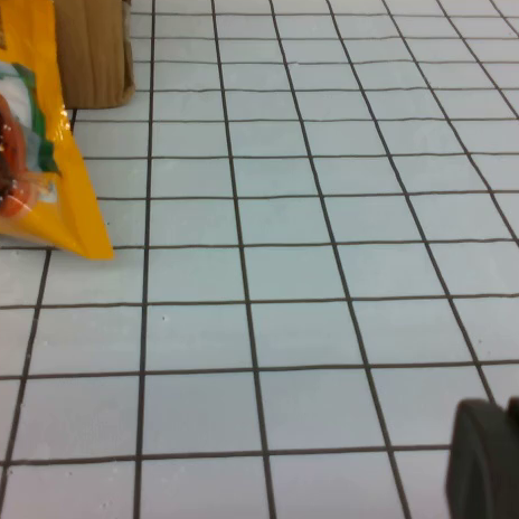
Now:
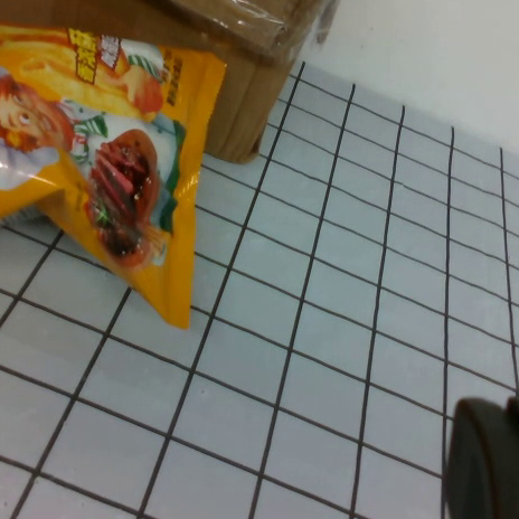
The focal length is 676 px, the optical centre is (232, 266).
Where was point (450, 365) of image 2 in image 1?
[411, 196]
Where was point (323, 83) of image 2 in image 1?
[181, 8]
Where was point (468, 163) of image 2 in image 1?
[354, 21]
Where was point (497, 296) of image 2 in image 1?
[433, 120]
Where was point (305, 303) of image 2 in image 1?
[240, 199]
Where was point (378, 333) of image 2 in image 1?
[326, 197]
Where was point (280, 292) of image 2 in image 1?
[209, 199]
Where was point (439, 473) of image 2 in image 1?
[442, 295]
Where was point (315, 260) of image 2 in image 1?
[235, 158]
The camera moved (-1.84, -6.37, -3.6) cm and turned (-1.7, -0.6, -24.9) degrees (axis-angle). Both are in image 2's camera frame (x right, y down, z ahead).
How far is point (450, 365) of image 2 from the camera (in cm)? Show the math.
Same point in image 1: (411, 196)
Lens distortion: small
Corrected for the turn = (411, 196) rotated by (1.7, 0.6, 24.9) degrees = (436, 260)
Disparity in y = 260 - 365 = -105 px
Pixels from centre = 260 - 266 = -6 px
Depth = (focal length * move down - pixels from centre * move ahead) / disparity = (676 * (-6.37) - (-6) * (-3.6)) / (-105) = (-4306.12 - 21.6) / (-105) = -4327.72 / (-105) = 41.2 cm
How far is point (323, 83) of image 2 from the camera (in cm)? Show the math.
Same point in image 1: (181, 8)
Lens distortion: small
Corrected for the turn = (181, 8) rotated by (1.7, 0.6, 24.9) degrees = (306, -11)
Disparity in y = -11 - 83 = -94 px
Pixels from centre = -11 - 266 = -277 px
Depth = (focal length * move down - pixels from centre * move ahead) / disparity = (676 * (-6.37) - (-277) * (-3.6)) / (-94) = (-4306.12 - 997.2) / (-94) = -5303.32 / (-94) = 56.4 cm
